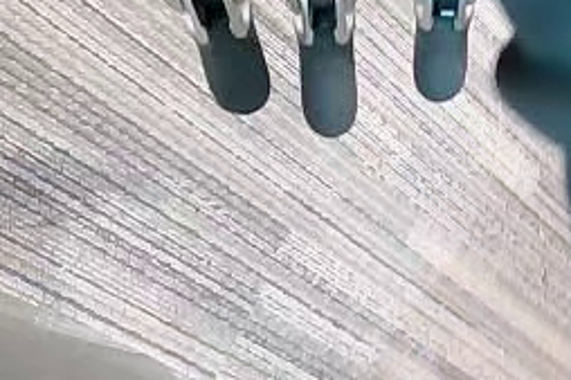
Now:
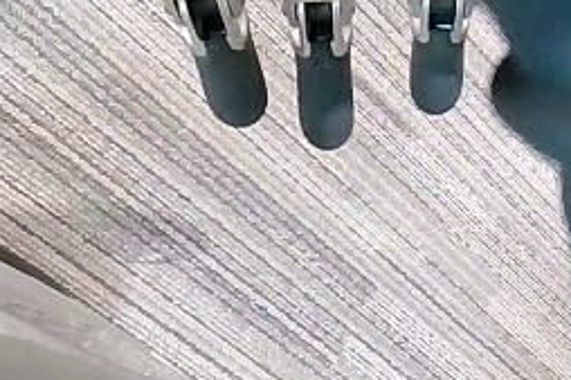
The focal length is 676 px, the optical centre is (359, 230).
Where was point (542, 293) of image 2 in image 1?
[461, 219]
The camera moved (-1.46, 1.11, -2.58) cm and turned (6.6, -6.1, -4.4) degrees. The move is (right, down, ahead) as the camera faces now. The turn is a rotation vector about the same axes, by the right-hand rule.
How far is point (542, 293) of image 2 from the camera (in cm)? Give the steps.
Same point in image 1: (461, 219)
Lens distortion: small
Without the rotation = (461, 219) rotated by (-6.6, 6.1, 4.4) degrees = (534, 309)
Shift in y = 309 - 293 = 16 px
Pixels from centre = 309 - 230 = 79 px
Depth = (focal length * move down - pixels from centre * move ahead) / shift = (676 * 1.11 - 79 * (-2.58)) / 16 = (750.36 - (-203.82)) / 16 = 954.18 / 16 = 59.6 cm
